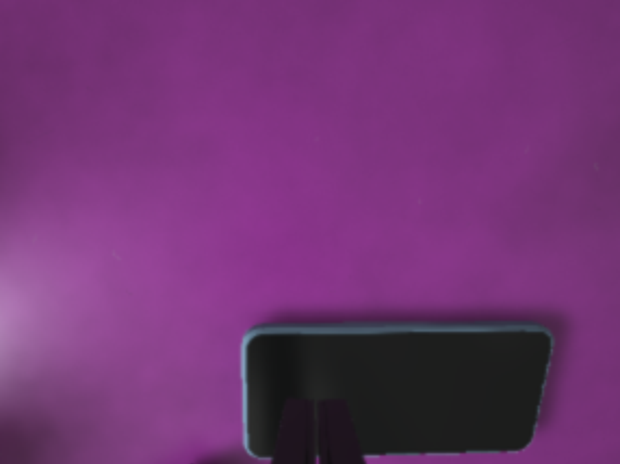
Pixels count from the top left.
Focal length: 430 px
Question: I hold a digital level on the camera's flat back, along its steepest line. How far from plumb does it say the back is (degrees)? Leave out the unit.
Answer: 77

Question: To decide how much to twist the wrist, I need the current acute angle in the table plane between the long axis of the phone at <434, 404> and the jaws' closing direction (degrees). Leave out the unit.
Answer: 1

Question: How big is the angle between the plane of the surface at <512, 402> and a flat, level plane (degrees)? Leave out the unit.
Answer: 0

